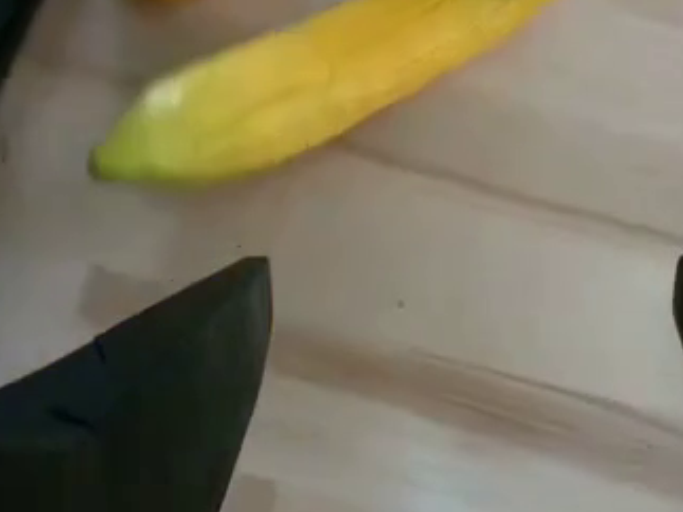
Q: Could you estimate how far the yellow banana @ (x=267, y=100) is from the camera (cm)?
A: 18.8 cm
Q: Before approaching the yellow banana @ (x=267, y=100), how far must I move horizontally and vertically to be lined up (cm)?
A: left 5.1 cm, then up 0.7 cm
